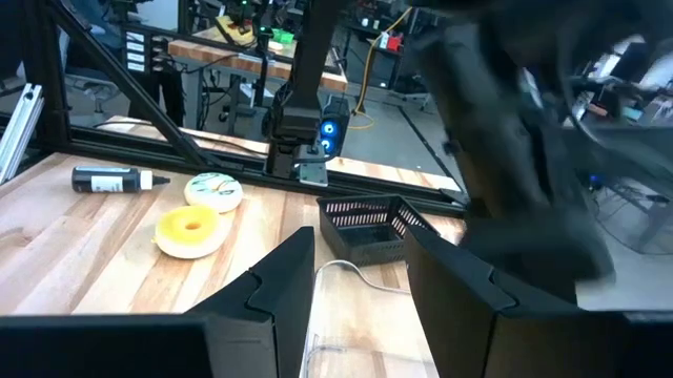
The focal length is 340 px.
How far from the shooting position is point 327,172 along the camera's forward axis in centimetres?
66.3

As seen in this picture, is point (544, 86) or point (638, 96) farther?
point (638, 96)

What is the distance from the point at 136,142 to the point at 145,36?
3.759ft

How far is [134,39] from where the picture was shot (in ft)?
4.806

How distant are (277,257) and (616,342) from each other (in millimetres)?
64

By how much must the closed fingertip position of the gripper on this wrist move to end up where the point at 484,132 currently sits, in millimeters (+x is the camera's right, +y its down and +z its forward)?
(74, -49, 85)

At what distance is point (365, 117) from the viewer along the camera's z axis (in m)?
4.079

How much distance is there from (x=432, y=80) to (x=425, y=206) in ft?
1.463

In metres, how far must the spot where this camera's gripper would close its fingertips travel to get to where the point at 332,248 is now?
0.380

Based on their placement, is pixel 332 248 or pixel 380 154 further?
pixel 380 154

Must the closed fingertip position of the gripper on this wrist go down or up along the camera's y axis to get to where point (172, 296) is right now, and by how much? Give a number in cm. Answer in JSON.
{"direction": "down", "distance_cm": 9.8}

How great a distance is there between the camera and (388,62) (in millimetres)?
4641

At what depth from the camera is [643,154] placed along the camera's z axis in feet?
0.580

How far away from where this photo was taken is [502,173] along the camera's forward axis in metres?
0.193

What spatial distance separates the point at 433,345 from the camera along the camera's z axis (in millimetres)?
85

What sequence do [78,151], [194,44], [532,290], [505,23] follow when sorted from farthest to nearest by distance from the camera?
[194,44] > [78,151] > [505,23] > [532,290]

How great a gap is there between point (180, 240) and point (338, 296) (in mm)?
199

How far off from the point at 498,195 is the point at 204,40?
163.1cm

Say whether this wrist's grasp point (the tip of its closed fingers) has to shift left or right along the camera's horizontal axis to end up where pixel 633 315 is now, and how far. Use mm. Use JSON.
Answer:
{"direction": "right", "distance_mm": 21}

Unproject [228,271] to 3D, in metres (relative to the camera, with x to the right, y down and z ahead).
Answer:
(-0.128, 0.102, 0.410)

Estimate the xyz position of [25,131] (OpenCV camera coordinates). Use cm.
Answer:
(-43.4, -7.7, 47.4)

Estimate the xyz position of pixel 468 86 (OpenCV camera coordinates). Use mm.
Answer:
(76, -57, 195)

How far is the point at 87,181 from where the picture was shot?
45.7 cm

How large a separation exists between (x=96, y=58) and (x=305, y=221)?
1.246 ft

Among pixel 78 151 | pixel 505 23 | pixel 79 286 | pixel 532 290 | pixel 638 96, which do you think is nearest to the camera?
pixel 532 290

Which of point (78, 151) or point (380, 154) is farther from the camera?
point (380, 154)

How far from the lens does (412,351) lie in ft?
1.209
